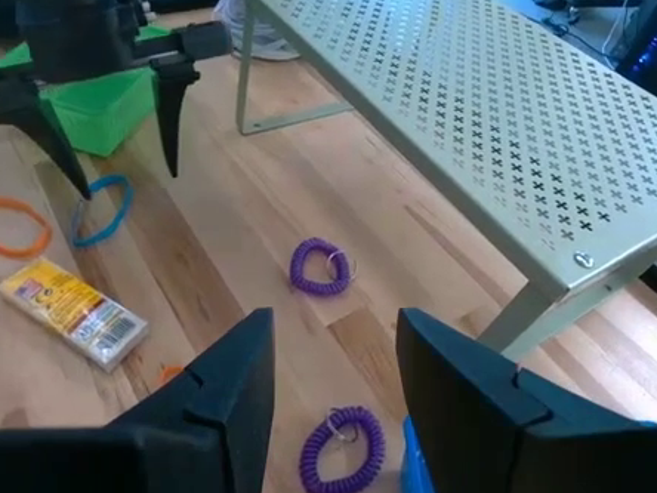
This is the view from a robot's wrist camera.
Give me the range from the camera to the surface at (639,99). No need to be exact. around 35 cm
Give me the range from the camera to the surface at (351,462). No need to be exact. around 29 cm
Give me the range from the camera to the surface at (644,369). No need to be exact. around 37 cm
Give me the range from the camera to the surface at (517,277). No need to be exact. around 41 cm
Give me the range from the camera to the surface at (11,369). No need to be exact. around 28 cm
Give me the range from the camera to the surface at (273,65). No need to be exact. around 55 cm
